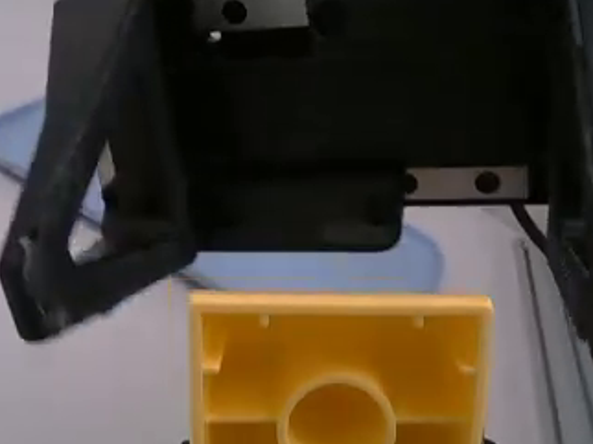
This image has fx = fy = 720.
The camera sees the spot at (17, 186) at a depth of 51.6 cm.
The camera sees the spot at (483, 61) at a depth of 15.1 cm.
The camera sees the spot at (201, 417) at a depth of 7.8 cm.
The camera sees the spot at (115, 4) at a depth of 14.1 cm.
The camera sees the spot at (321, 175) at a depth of 16.8 cm.
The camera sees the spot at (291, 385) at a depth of 8.0 cm.
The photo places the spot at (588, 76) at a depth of 11.0 cm.
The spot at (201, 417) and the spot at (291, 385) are 1.0 cm apart.
